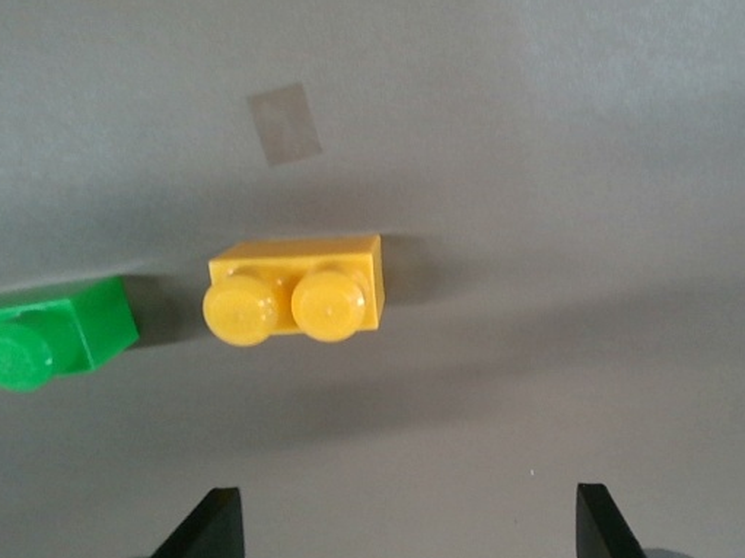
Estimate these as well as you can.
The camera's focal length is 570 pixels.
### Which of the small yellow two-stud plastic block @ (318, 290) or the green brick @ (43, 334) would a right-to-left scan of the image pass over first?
the small yellow two-stud plastic block

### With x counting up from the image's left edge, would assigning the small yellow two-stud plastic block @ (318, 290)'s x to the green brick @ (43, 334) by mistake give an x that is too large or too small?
too large

